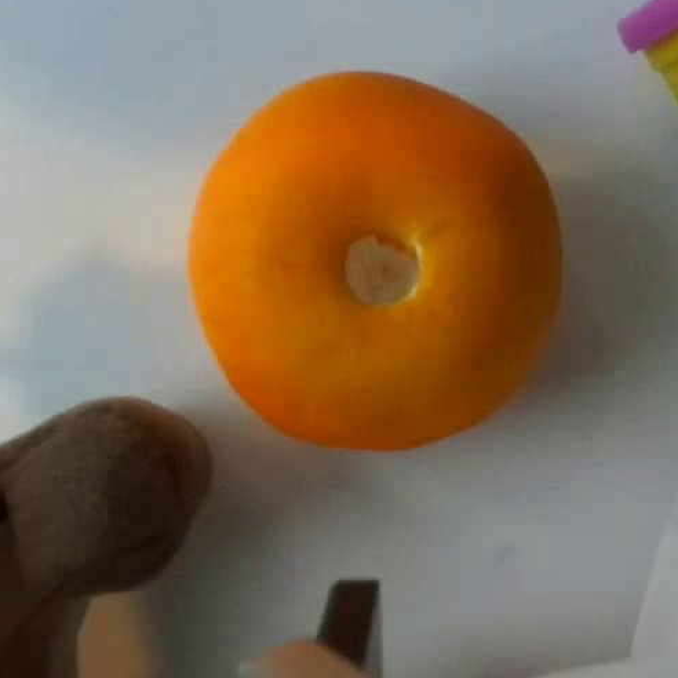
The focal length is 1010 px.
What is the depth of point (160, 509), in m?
0.21
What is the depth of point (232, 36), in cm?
23.5
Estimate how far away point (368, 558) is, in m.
0.26
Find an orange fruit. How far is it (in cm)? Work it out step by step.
Position in the image: (371, 268)
Edges: (361, 449), (388, 75)
Size in pixels = √((388 − 361)² + (449 − 75)²) = 375 px
True size ≈ 7.5 cm
Distance = focal length × true size ÷ size in pixels = 1010 × 7.5 ÷ 375 = 20.2 cm
